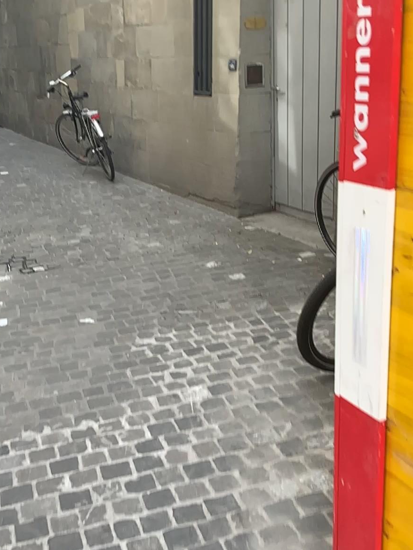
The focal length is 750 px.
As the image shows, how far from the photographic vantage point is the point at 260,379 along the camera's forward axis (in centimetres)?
326

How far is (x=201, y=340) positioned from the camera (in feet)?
12.2

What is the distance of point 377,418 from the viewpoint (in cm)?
161

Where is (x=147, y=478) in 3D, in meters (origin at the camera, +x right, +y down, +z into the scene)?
(-0.20, 0.70, 2.58)

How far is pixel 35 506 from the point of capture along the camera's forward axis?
247 centimetres

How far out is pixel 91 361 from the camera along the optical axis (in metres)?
3.56

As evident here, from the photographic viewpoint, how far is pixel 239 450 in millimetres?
2718

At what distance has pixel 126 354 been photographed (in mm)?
3607

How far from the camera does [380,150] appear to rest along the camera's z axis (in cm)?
144

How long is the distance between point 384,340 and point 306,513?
1002mm

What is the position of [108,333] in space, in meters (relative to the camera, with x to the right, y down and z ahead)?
(-0.51, 0.31, 3.90)

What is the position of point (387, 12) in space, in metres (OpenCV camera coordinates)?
(0.32, -0.47, 1.37)

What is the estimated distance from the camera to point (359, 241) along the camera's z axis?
1.55 meters
